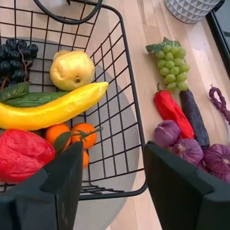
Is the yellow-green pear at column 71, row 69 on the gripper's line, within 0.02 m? no
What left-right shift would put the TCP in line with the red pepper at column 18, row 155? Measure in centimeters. 10.3 to the left
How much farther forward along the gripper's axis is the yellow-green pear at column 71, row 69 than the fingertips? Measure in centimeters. 24.3
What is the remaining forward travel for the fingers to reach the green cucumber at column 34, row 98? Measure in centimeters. 20.1
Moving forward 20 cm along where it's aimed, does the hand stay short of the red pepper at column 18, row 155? no
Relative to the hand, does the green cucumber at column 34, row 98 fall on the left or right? left
